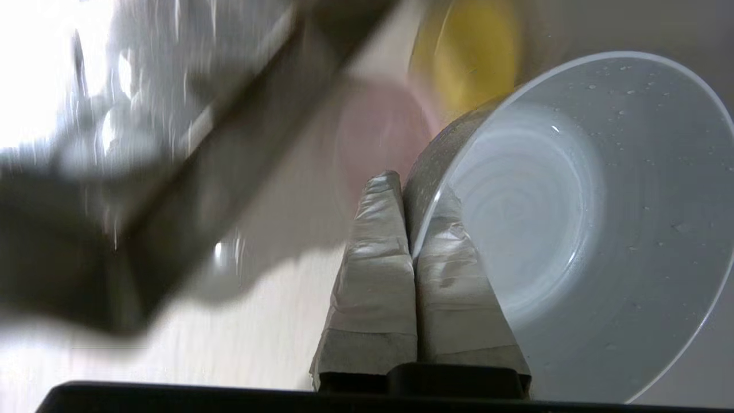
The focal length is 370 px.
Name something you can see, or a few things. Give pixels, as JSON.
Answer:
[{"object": "grey-blue bowl", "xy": [573, 230]}]

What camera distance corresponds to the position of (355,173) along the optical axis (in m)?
0.37

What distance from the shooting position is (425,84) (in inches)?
15.65

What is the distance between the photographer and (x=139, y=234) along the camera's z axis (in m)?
0.43

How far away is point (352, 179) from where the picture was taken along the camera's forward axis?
372 mm
